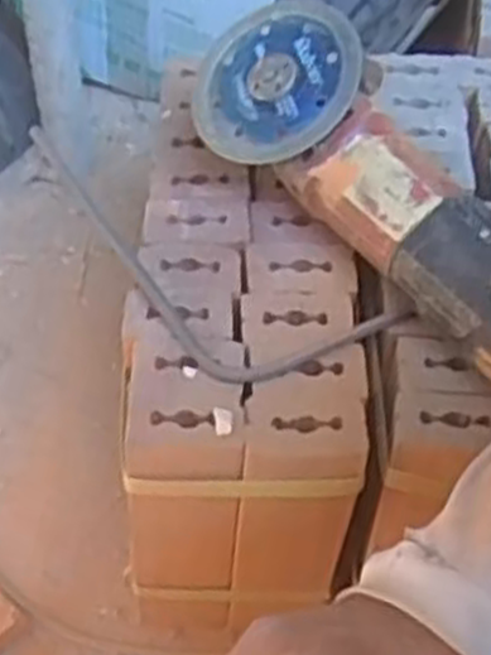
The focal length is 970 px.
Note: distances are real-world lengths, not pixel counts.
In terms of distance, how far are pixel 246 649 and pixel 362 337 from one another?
0.269m

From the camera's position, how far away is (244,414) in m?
0.514

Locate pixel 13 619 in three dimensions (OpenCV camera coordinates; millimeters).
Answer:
(-160, 200, 645)

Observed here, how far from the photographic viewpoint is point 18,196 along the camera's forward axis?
3.134ft

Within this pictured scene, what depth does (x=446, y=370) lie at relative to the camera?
1.773ft

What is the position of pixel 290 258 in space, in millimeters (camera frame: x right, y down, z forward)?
(26, -40, 587)

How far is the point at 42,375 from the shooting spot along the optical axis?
809mm

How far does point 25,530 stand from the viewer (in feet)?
2.339

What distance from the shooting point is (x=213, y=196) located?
2.030 ft

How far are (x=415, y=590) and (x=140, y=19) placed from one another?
2.488 ft

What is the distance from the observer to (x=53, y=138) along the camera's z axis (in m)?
0.941

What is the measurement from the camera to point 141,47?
98.6 centimetres

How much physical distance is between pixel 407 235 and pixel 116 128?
588 millimetres

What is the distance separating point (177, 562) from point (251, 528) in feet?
0.191

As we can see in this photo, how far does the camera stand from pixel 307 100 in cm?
55.3

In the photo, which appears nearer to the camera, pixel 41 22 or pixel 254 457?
pixel 254 457

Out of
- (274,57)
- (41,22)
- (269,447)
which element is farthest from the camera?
(41,22)

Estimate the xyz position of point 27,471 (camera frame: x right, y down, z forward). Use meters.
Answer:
(-0.171, 0.113, 0.743)

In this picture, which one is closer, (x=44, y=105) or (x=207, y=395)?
(x=207, y=395)

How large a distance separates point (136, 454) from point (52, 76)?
1.638 feet

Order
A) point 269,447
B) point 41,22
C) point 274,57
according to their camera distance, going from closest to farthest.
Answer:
point 269,447
point 274,57
point 41,22

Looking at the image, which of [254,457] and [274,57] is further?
[274,57]

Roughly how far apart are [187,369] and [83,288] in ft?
1.214
